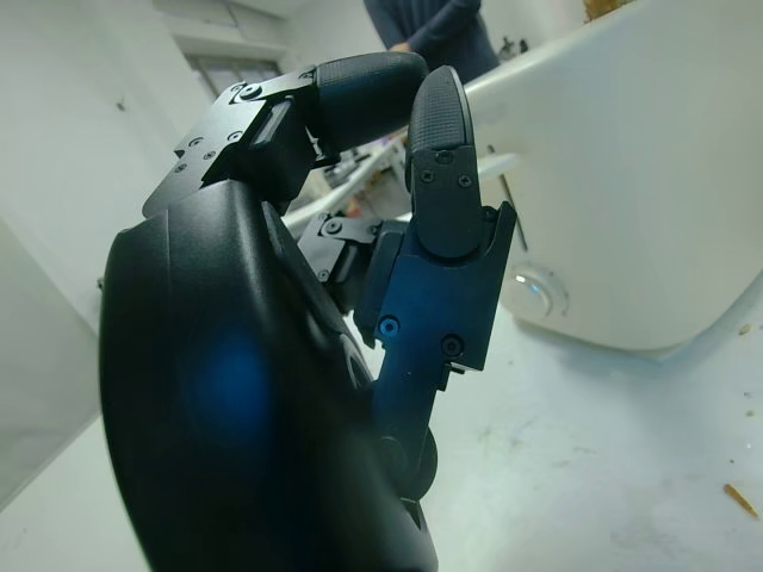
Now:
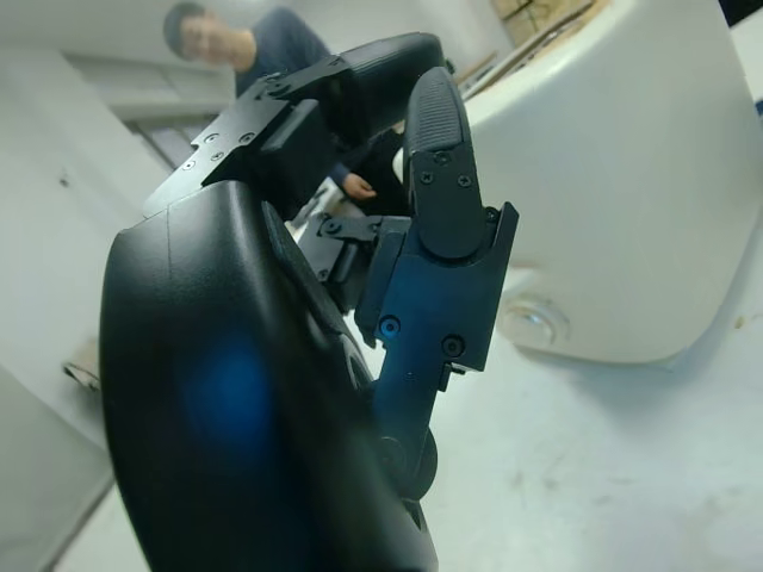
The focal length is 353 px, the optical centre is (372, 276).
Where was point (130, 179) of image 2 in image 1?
[183, 114]
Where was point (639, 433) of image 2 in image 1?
[613, 412]
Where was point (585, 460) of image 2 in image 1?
[554, 428]
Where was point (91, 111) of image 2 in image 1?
[155, 40]
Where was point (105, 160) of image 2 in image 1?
[162, 91]
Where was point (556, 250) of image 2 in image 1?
[567, 219]
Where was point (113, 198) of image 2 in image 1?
[165, 130]
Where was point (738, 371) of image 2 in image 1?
[729, 373]
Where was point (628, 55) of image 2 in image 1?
[676, 23]
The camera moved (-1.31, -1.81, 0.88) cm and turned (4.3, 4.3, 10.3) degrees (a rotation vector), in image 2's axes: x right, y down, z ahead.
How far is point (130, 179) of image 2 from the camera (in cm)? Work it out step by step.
Match in image 1: (183, 114)
Lens distortion: small
Corrected for the turn = (183, 114) rotated by (-4.3, -4.3, -10.3) degrees = (129, 177)
Parallax in y = 177 - 179 = -2 px, too small to triangulate
Depth by eye: about 255.2 cm
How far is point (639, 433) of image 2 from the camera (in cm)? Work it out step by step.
Match in image 1: (613, 412)
Lens distortion: small
Corrected for the turn = (613, 412) rotated by (-4.3, -4.3, -10.3) degrees = (604, 393)
Parallax in y = 393 - 433 = -40 px
Pixels from centre = 393 - 276 = 117 px
Depth = (focal length * move down - pixels from centre * move ahead) / parallax = (353 * (-1.81) - 117 * 0.88) / (-40) = (-638.93 - 102.96) / (-40) = -741.89 / (-40) = 18.5 cm
